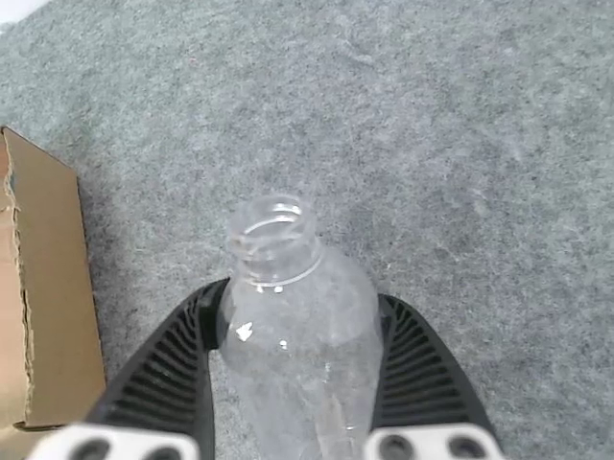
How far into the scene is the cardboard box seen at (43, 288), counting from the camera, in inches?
approx. 8.0 inches
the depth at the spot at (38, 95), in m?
approx. 0.321 metres
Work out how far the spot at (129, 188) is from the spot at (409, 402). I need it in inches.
approx. 9.1 inches
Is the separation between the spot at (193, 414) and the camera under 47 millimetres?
no
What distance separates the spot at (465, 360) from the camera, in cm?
approx. 18.7 centimetres
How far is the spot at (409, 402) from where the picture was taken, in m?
approx. 0.087 metres
